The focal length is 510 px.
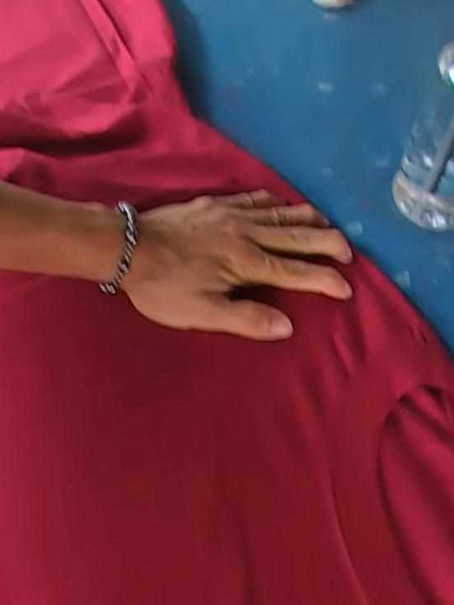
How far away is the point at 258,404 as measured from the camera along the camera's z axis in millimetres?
303

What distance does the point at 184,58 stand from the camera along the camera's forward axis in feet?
1.577

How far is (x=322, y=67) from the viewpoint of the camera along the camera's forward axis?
1.667 ft

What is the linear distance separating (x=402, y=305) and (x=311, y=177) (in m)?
0.137

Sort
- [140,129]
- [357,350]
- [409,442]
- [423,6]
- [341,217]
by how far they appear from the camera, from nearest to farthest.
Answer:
[409,442] → [357,350] → [341,217] → [140,129] → [423,6]

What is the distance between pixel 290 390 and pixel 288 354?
0.024 meters

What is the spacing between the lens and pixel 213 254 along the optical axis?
336 millimetres

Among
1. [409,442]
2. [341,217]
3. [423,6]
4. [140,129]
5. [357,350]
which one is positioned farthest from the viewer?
[423,6]

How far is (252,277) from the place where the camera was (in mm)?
340

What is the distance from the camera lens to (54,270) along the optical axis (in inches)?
12.79

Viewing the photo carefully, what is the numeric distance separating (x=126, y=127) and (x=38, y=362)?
0.212 metres

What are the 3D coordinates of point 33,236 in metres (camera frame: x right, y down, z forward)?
(-0.114, -0.039, 0.304)

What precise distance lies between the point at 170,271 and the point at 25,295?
0.100 m

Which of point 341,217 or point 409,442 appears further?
point 341,217

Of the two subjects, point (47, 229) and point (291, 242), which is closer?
point (47, 229)

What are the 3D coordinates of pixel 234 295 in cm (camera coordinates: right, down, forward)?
(0.5, -0.5, 33.2)

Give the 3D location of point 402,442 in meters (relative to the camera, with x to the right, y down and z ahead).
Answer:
(0.100, 0.079, 0.288)

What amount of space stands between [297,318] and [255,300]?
0.029 metres

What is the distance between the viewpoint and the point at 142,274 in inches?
12.84

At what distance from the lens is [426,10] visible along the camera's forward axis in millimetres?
548

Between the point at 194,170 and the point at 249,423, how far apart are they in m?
0.207

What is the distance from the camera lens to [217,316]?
0.319m
